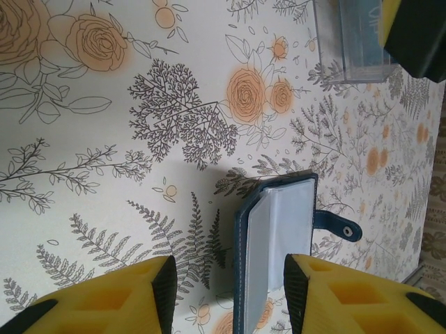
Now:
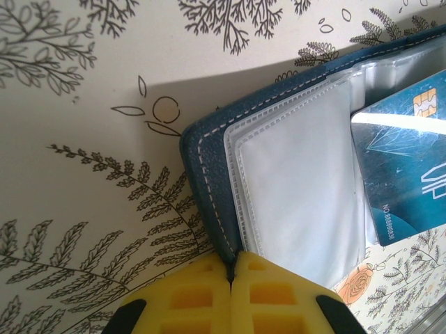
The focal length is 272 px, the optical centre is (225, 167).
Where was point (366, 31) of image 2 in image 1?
[260, 163]
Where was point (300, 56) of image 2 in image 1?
[228, 172]
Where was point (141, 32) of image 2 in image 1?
[168, 161]
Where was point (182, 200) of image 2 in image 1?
[170, 233]
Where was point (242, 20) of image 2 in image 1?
[205, 158]
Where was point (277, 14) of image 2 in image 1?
[220, 156]
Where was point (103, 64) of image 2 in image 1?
[153, 171]
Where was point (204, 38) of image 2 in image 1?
[190, 164]
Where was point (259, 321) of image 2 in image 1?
on the gripper
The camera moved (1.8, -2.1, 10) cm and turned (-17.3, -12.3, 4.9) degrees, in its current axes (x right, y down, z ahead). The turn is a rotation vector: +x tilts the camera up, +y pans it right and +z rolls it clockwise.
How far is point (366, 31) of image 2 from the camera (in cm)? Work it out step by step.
In image 1: (260, 163)
Lens distortion: small
Corrected for the turn = (260, 163) rotated by (17.3, 12.3, -4.9) degrees = (322, 69)
Shift in x = 322 − 366 = -44 px
Pixels from centre = 322 − 225 = 97 px
Depth = (focal length × move right − pixels from centre × move ahead) ÷ shift = (272 × 1.8 − 97 × 10) ÷ (-44) = (489.6 − 970) ÷ (-44) = -480.4 ÷ (-44) = 10.9 cm
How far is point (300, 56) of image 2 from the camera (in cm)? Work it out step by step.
In image 1: (228, 172)
Lens distortion: small
Corrected for the turn = (228, 172) rotated by (17.3, 12.3, -4.9) degrees = (286, 84)
Shift in y = 84 − 56 = 28 px
Pixels from centre = 84 − 167 = -83 px
Depth = (focal length × move down − pixels from centre × move ahead) ÷ shift = (272 × (-2.1) − (-83) × 10) ÷ 28 = (-571.2 − (-830)) ÷ 28 = 258.8 ÷ 28 = 9.2 cm
